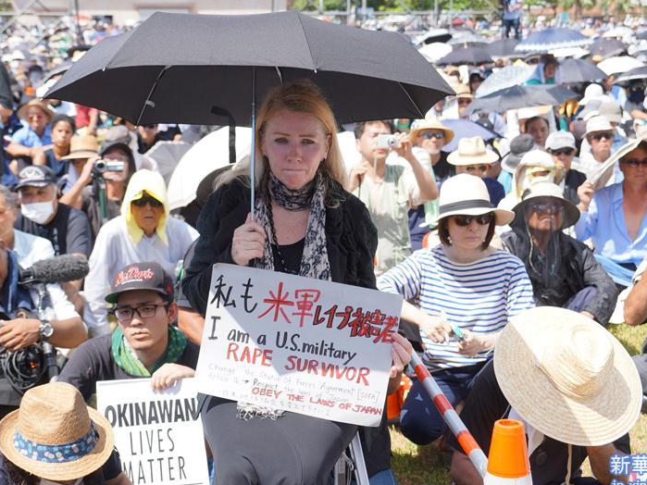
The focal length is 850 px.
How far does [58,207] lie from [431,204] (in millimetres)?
2948

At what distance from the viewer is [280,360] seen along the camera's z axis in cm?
286

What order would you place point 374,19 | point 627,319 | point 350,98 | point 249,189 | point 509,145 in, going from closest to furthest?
point 249,189 → point 350,98 → point 627,319 → point 509,145 → point 374,19

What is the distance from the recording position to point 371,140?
6355 millimetres

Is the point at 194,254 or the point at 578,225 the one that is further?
the point at 578,225

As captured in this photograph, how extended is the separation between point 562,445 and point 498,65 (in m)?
16.5

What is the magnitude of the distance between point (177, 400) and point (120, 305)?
0.55m

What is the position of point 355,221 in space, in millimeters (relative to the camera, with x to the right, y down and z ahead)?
(116, -75, 3072)

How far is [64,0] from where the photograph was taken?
77559 mm

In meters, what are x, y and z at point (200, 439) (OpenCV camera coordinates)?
(-0.56, 0.90, 3.88)

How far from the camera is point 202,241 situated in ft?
9.98

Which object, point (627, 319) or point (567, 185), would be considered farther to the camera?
point (567, 185)

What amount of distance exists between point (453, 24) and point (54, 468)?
3461 centimetres

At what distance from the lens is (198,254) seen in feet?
9.90

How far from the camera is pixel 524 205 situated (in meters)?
5.86

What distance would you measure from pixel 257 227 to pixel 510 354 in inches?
47.9

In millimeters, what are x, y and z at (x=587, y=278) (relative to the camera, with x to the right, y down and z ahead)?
(1746, 236, 5672)

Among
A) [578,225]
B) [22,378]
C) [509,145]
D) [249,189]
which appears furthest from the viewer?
[509,145]

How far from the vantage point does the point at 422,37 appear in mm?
22678

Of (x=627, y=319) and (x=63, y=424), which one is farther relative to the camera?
(x=627, y=319)

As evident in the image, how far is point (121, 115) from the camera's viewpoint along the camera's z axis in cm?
369

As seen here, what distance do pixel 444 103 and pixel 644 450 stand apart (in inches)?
341

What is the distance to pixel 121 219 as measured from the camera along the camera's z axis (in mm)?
5916
